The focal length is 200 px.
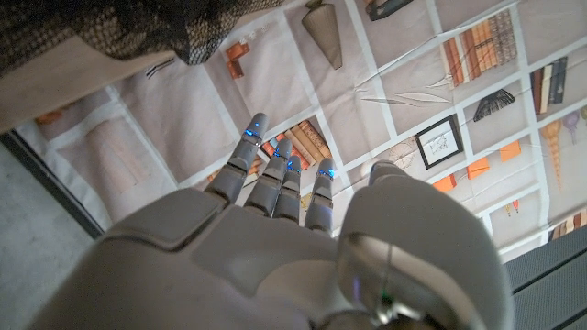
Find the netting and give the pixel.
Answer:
[138,27]

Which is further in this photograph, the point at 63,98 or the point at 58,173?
the point at 58,173

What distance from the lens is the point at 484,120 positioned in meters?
0.521

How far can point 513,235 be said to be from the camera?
1.995ft

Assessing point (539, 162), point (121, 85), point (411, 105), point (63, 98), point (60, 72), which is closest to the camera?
point (60, 72)

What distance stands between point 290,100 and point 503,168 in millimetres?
603

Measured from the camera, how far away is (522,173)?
563 millimetres

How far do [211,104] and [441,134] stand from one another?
562mm

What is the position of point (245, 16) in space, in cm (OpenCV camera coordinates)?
(-10.0, -27.7, 39.4)

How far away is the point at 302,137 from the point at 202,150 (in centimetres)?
23.3

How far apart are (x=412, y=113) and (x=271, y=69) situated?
1.147ft

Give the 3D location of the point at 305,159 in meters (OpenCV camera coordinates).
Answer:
(0.021, -0.030, 0.499)

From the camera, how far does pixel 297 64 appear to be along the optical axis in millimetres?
450

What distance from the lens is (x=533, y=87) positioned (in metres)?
0.515

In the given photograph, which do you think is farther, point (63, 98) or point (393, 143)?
point (393, 143)

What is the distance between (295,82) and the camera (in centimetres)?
45.8

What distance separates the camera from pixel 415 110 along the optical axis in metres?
0.499

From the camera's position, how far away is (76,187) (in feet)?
1.492
